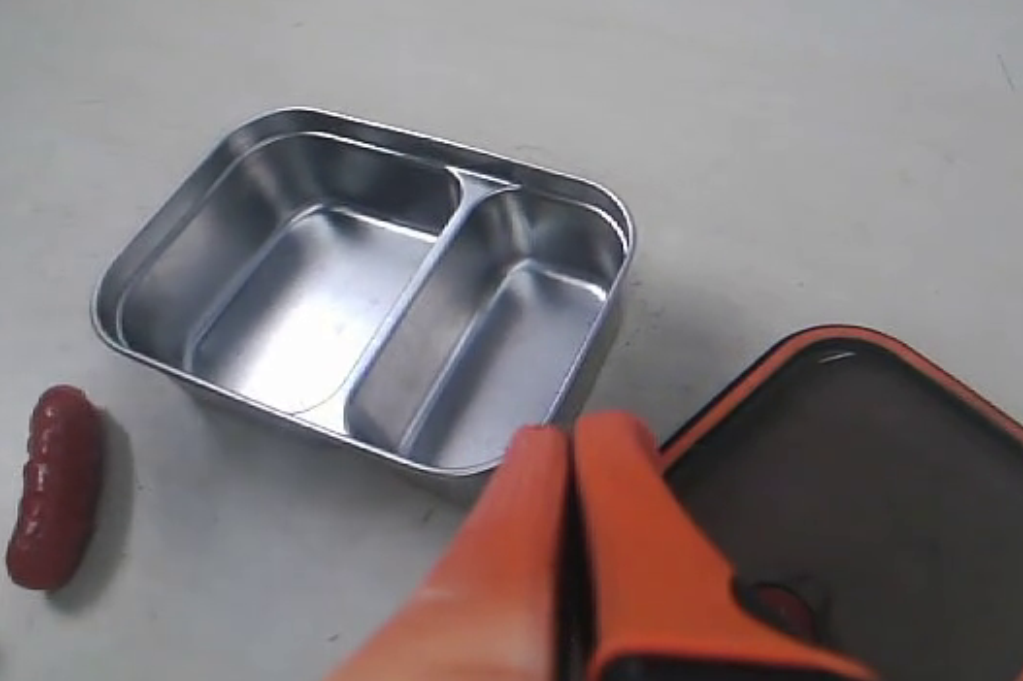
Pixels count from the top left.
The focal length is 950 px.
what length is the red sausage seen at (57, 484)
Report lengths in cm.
8.8 cm
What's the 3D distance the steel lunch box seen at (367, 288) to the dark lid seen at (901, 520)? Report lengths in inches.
10.3 in
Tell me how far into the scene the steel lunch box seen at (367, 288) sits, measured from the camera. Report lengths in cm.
47.2 cm
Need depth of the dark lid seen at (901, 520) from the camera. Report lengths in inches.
14.5 in
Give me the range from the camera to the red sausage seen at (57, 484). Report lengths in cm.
40.2 cm
